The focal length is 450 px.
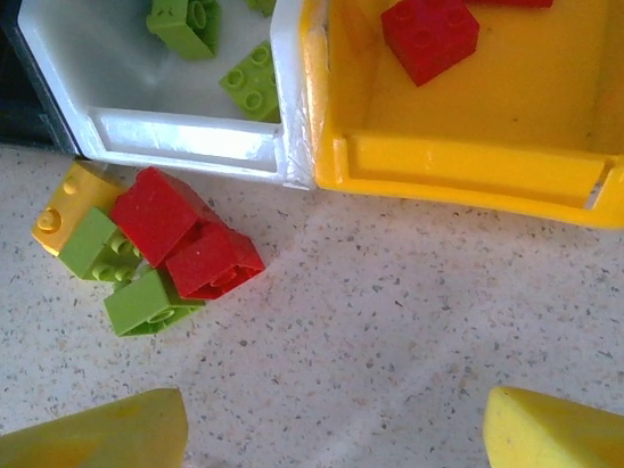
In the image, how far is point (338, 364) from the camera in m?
0.204

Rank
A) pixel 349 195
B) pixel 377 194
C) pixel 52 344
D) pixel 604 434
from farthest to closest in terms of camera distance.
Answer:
pixel 52 344, pixel 349 195, pixel 377 194, pixel 604 434

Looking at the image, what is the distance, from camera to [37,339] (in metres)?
0.254

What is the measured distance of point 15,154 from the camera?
280mm

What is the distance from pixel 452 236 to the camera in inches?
7.84

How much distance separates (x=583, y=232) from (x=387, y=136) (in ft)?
0.313

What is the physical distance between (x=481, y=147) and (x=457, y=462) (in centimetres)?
13.0

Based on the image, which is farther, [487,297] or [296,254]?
[296,254]

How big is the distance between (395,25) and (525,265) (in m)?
0.120

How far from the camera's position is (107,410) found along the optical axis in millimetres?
80

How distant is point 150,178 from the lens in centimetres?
21.2

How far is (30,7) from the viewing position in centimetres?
18.3

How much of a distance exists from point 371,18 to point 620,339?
6.67 inches

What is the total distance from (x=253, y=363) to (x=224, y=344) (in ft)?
0.058

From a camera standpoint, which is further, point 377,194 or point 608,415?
point 377,194

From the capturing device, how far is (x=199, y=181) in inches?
9.47

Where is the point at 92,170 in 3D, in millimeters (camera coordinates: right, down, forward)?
(-111, -32, 229)

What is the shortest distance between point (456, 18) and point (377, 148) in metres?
0.073

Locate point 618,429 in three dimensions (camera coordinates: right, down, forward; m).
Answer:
(0.049, 0.031, 0.068)

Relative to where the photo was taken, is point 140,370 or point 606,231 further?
point 140,370

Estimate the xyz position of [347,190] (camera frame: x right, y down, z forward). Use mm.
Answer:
(15, -18, 185)

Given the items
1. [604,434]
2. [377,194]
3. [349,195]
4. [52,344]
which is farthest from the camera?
[52,344]

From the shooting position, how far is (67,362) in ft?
0.805
